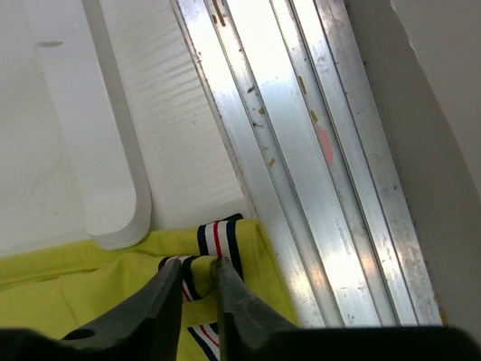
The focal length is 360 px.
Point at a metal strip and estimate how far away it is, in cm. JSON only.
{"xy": [252, 15], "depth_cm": 17.3}
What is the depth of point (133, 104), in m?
0.180
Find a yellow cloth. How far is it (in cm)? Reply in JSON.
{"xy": [50, 291], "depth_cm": 19.7}
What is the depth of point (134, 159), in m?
0.177
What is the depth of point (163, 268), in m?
0.127
